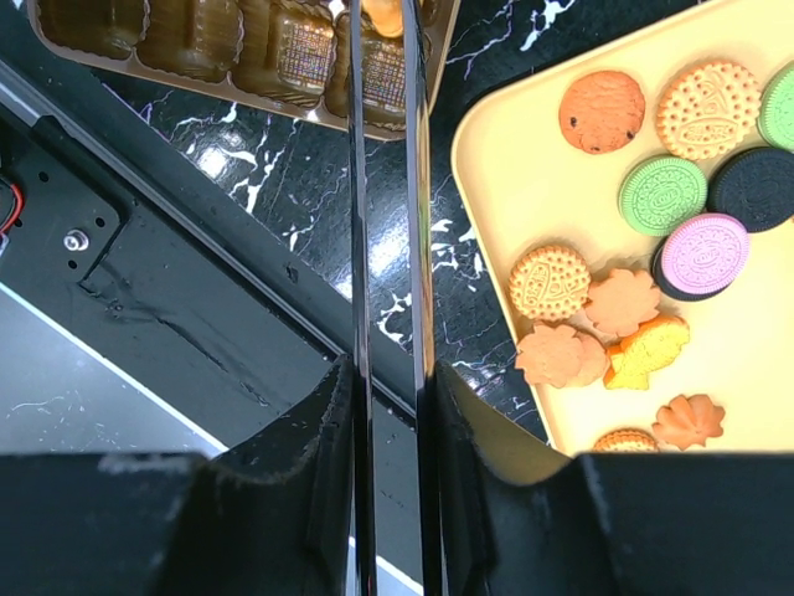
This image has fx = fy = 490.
The span of the orange fish-like cookie at (654, 347) along its longest direction is 6.2cm.
The distance from the yellow tray at (534, 191) to the brown tray at (266, 55) is 16.0cm.
